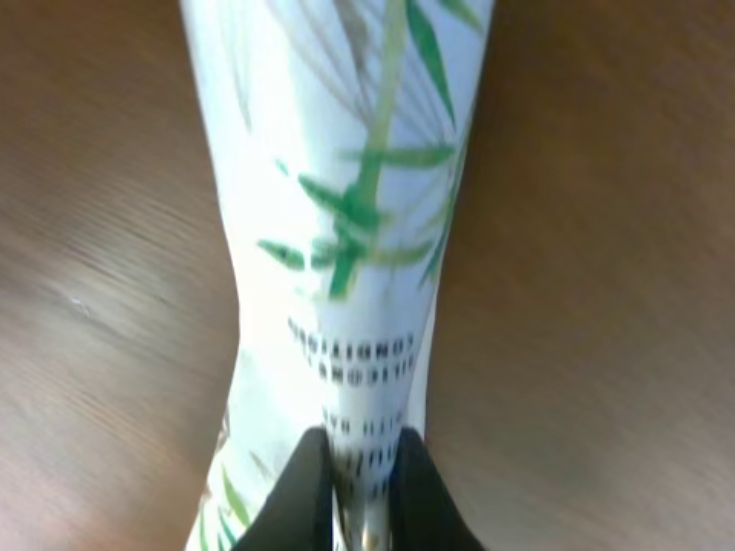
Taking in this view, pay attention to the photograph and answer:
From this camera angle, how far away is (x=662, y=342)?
0.331 ft

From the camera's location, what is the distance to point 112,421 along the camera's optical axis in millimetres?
145

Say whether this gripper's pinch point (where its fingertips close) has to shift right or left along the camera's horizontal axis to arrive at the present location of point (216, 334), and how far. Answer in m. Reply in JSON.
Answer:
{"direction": "left", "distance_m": 0.037}

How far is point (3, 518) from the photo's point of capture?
0.563ft

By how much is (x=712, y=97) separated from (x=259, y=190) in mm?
86

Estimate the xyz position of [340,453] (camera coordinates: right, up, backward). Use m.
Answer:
(-0.005, -0.032, -0.089)

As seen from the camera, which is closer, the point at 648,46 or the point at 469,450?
the point at 648,46

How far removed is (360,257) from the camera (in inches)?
3.53

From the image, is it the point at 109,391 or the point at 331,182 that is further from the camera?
the point at 109,391

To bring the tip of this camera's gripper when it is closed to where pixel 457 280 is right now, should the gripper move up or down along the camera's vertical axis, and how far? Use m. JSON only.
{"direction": "up", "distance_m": 0.033}

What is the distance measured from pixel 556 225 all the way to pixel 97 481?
6.07 inches

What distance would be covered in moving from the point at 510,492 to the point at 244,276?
0.267ft

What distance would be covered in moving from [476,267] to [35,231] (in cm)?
11.8

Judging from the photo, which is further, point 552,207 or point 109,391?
point 109,391

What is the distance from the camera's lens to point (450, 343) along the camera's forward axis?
0.112 meters

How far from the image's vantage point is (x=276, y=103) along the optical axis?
0.092 metres

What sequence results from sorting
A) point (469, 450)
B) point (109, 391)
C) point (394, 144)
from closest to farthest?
point (394, 144), point (469, 450), point (109, 391)

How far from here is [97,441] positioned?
0.150m

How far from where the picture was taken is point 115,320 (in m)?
0.135

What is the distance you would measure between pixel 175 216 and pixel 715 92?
0.378 feet

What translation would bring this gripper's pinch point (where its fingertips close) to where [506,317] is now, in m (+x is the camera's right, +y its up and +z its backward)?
(0.032, 0.025, -0.013)

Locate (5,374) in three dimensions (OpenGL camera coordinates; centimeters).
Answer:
(-11.3, -3.1, -15.2)

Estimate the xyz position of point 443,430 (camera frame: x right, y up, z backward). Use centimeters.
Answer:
(1.8, -3.7, -11.9)

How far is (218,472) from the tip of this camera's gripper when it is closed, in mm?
61

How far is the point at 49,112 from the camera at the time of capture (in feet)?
0.403

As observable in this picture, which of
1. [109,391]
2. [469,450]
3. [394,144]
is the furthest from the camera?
[109,391]
